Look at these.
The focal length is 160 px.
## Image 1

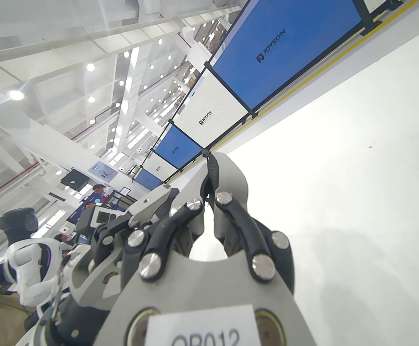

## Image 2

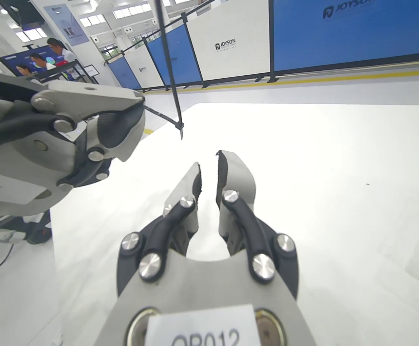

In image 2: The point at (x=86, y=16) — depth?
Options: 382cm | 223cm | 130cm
382cm
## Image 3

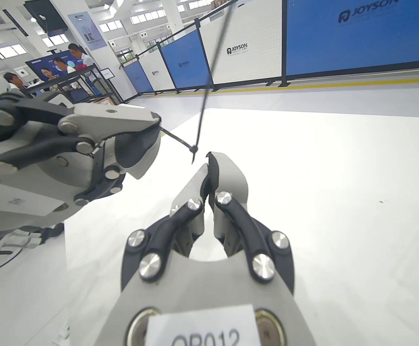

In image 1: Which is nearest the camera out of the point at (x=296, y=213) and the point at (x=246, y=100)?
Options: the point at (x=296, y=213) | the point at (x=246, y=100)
the point at (x=296, y=213)
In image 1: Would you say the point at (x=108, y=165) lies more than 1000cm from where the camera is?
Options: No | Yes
No
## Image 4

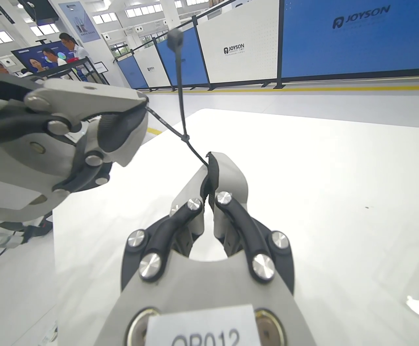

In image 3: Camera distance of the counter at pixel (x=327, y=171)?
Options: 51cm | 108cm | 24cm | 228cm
24cm
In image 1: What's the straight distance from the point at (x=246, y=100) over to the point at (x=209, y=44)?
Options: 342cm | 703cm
703cm
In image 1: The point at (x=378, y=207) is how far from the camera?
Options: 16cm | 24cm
16cm
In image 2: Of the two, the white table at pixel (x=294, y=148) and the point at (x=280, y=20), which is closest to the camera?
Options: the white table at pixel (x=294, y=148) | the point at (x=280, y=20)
the white table at pixel (x=294, y=148)
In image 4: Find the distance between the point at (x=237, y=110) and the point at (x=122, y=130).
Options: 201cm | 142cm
201cm
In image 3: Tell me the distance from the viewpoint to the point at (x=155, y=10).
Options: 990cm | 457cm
457cm
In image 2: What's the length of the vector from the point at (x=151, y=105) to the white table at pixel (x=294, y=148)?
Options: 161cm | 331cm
331cm
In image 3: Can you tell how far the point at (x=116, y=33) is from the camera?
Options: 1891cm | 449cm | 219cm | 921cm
449cm
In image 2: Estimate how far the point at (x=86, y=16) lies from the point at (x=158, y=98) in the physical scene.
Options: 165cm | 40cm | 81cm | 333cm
333cm
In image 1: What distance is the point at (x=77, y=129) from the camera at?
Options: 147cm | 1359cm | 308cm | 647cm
647cm
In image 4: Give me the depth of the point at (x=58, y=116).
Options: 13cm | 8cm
8cm
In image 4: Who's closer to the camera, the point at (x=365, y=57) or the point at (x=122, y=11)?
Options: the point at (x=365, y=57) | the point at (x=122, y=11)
the point at (x=365, y=57)
